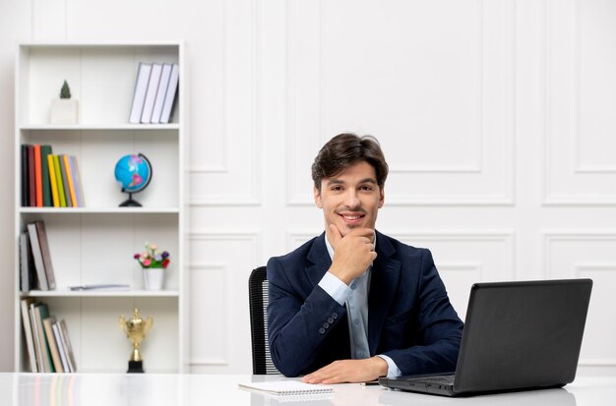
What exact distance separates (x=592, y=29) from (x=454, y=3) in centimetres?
68

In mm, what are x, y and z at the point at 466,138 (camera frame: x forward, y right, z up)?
(4262, 768, 314)

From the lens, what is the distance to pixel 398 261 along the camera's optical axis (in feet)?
7.37

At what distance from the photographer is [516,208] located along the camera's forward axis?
4230 mm

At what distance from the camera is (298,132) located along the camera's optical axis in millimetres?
4254

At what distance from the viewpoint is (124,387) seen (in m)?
1.72

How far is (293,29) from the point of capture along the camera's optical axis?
14.0 ft

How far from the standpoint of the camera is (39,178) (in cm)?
408

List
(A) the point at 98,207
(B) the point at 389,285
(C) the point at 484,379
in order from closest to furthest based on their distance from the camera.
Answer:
(C) the point at 484,379, (B) the point at 389,285, (A) the point at 98,207

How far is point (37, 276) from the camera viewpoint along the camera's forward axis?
409 centimetres

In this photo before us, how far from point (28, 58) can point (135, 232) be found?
0.99 metres

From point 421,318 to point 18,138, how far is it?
2518 mm

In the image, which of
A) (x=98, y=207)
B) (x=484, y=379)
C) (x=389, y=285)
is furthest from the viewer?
(x=98, y=207)

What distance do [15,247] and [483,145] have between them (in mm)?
2291

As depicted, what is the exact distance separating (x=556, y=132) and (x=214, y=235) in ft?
5.65

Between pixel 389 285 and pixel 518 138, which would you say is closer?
pixel 389 285

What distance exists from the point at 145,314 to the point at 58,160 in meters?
0.84

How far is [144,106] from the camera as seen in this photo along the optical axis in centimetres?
413

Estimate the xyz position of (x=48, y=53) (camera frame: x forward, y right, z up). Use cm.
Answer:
(429, -126, 73)

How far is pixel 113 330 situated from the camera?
14.0ft

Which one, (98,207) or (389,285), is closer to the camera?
(389,285)

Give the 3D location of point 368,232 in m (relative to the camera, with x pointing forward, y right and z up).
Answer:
(2.13, 0.15, -0.07)
